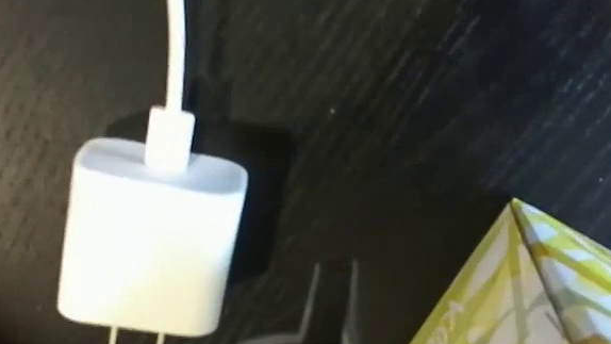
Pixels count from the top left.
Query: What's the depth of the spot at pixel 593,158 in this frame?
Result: 0.232 meters
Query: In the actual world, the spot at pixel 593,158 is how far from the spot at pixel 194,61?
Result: 0.121 meters
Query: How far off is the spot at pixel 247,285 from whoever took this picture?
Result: 0.244 meters
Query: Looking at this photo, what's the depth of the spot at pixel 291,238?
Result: 0.238 meters
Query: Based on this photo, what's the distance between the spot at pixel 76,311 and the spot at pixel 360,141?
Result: 0.089 meters
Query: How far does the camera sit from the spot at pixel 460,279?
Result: 0.241 meters
